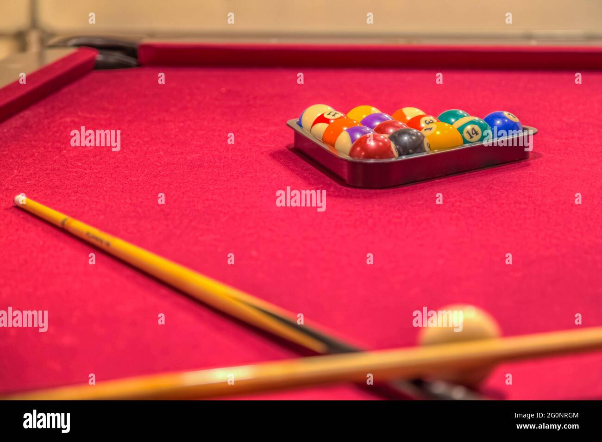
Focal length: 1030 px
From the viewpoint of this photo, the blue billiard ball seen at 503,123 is one hundred thirty centimetres away.
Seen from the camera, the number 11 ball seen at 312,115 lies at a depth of one hundred thirty-four centimetres.
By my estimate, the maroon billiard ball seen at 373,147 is one hundred twenty-one centimetres from the camera.
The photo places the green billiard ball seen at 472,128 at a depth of one hundred twenty-eight centimetres.
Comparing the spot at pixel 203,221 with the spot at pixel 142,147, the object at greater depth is the spot at pixel 142,147.
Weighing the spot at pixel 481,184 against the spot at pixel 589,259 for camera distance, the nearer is the spot at pixel 589,259.
